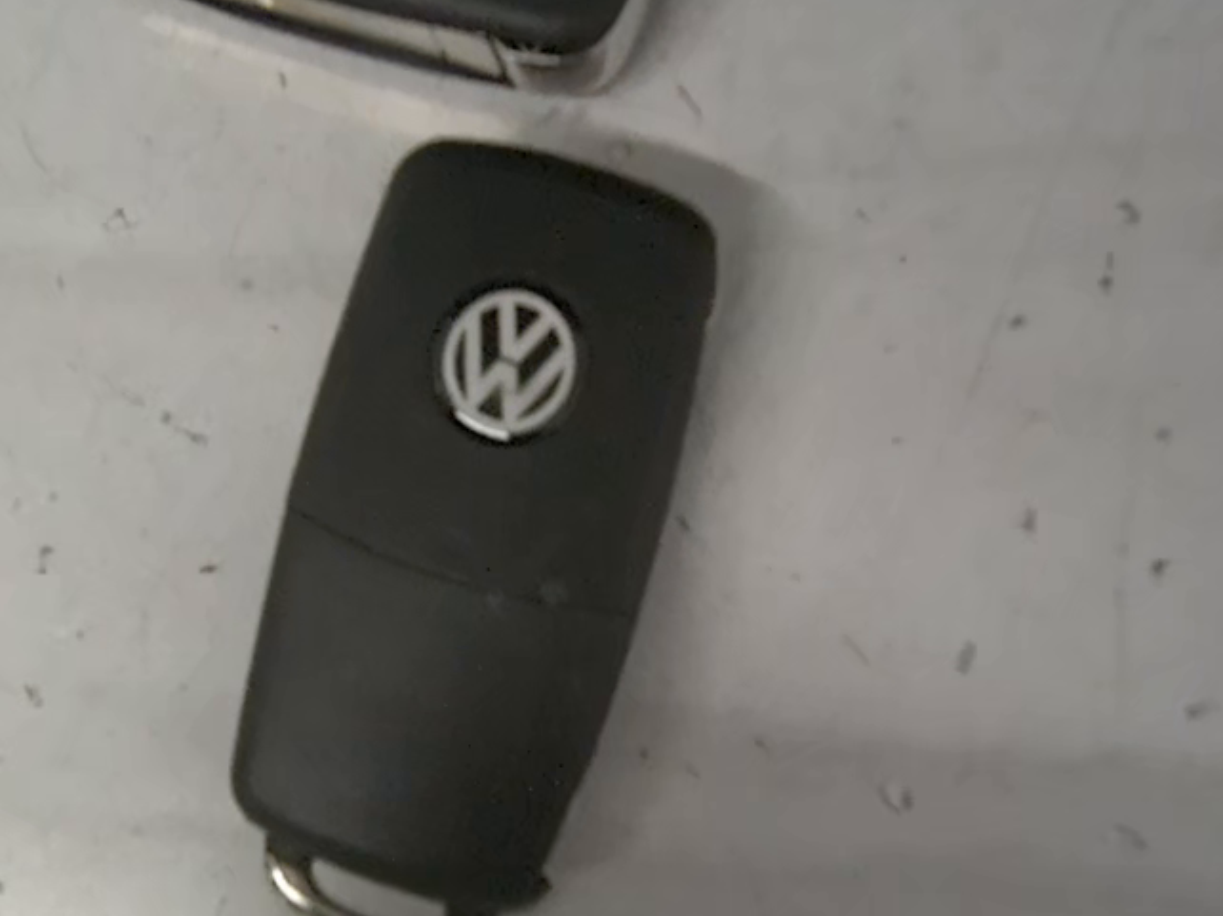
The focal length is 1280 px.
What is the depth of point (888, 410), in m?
0.124
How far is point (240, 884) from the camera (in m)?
0.131
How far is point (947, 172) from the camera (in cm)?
12.4
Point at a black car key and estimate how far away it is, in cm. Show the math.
Pixel: (526, 313)
Opposite edges: (290, 501), (639, 598)
Size in pixels = √((639 - 290)² + (598 - 501)²) = 362 px
True size ≈ 3.3 cm
Depth = focal length · true size / size in pixels = 1280 · 3.3 / 362 = 11.7 cm
